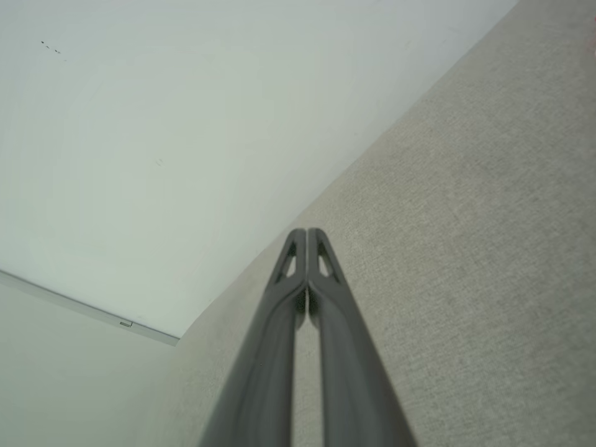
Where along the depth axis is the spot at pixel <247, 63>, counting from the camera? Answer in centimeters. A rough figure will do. 54
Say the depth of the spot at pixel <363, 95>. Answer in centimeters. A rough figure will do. 56
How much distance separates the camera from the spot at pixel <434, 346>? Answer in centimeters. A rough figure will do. 19
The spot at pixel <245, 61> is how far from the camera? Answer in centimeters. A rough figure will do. 54
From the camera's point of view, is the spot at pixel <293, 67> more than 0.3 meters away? yes
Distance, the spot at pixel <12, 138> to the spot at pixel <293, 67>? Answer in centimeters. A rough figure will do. 62
